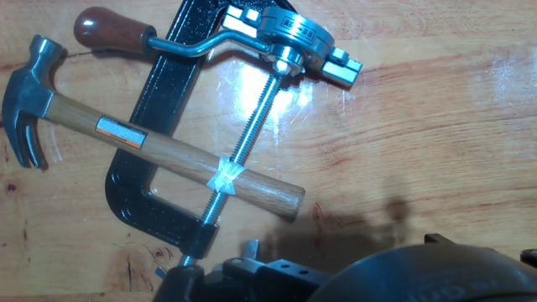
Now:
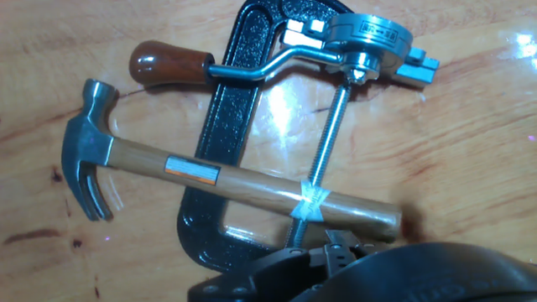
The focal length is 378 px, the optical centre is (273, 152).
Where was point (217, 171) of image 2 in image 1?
[144, 136]
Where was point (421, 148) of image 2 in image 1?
[341, 142]
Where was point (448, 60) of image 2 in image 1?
[377, 65]
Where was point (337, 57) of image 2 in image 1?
[265, 46]
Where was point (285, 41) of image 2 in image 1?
[224, 25]
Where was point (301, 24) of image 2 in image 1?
[240, 11]
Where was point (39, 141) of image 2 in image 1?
out of view
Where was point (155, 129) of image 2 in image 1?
[97, 91]
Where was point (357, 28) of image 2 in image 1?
[279, 22]
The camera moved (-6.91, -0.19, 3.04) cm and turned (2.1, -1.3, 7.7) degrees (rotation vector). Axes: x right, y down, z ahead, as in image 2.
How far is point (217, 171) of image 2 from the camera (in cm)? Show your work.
Same point in image 1: (144, 136)
Lens distortion: small
Without the rotation = (144, 136) rotated by (-2.1, 1.3, -7.7) degrees = (153, 167)
Shift in x = 153 − 217 = -64 px
Pixels from centre = 153 − 273 = -120 px
Depth = (focal length × move right − pixels from centre × move ahead) ÷ shift = (378 × (-6.91) − (-120) × 3.04) ÷ (-64) = (-2611.98 − (-364.8)) ÷ (-64) = -2247.18 ÷ (-64) = 35.1 cm
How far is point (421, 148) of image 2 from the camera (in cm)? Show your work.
Same point in image 1: (341, 142)
Lens distortion: small
Without the rotation = (341, 142) rotated by (-2.1, 1.3, -7.7) degrees = (349, 146)
Shift in x = 349 − 421 = -72 px
Pixels from centre = 349 − 273 = 76 px
Depth = (focal length × move right − pixels from centre × move ahead) ÷ shift = (378 × (-6.91) − 76 × 3.04) ÷ (-72) = (-2611.98 − 231.04) ÷ (-72) = -2843.02 ÷ (-72) = 39.5 cm
